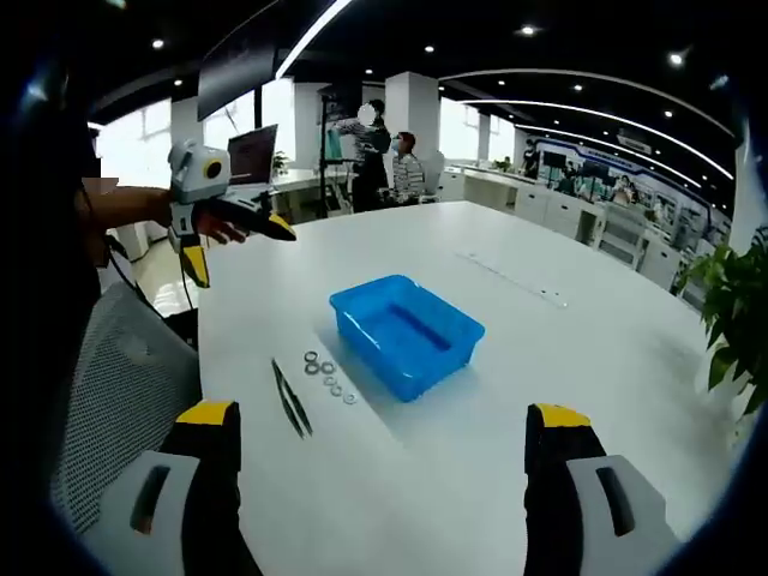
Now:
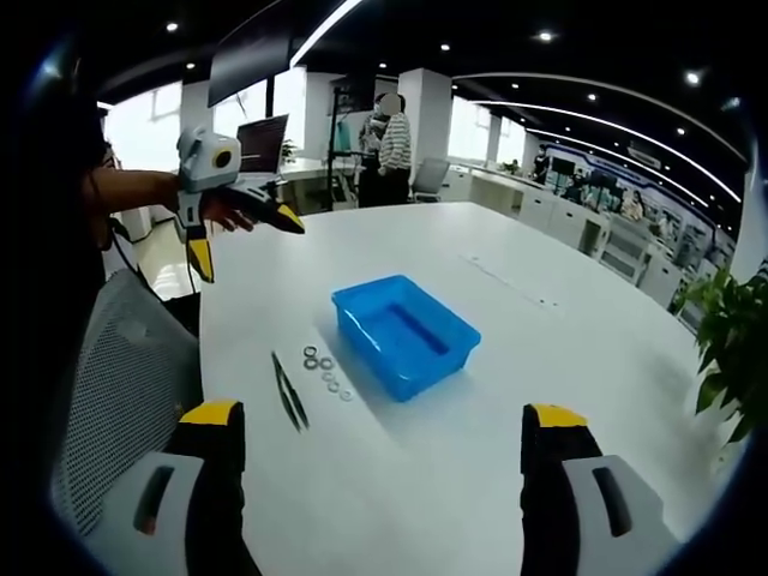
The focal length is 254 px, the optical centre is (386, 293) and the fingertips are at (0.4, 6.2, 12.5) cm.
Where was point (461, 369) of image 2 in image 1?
[466, 364]
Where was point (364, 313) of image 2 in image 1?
[363, 315]
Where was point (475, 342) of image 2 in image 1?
[479, 336]
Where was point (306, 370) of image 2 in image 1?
[307, 375]
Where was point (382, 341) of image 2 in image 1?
[383, 341]
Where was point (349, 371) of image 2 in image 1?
[351, 374]
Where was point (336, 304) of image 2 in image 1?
[334, 307]
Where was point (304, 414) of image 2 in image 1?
[306, 419]
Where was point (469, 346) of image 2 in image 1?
[473, 340]
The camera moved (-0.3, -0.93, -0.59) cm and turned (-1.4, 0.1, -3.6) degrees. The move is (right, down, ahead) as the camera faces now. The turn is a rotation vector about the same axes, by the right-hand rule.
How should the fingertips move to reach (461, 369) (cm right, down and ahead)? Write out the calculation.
In image 1: (466, 364)
Lens distortion: small
With the camera's turn undone = (466, 364) rotated by (1.4, -0.1, 3.6) degrees = (461, 362)
Disparity in y = 362 - 369 = -7 px, too small to triangulate
Depth by eye ≈ 30.8 cm
Right of the camera ≈ 9.7 cm
Down from the camera ≈ 9.8 cm
From the fingertips = (right, down, depth) - fingertips = (9.7, 9.8, 30.8) - (0.4, 6.2, 12.5) = (9.3, 3.6, 18.3) cm
Between the fingers? no
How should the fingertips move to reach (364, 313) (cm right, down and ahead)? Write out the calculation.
In image 1: (363, 315)
Lens distortion: small
With the camera's turn undone = (363, 315) rotated by (1.4, -0.1, 3.6) degrees = (361, 307)
Disparity in y = 307 - 313 = -6 px, too small to triangulate
Depth by eye ≈ 37.9 cm
Right of the camera = (x - centre x) · depth / focal length = (364 - 386) · 37.9 / 254 = -3.3 cm
Down from the camera = (y - centre y) · depth / focal length = (313 - 293) · 37.9 / 254 = 3.0 cm
From the fingertips = (right, down, depth) - fingertips = (-3.3, 3.0, 37.9) - (0.4, 6.2, 12.5) = (-3.7, -3.2, 25.4) cm
Between the fingers? no
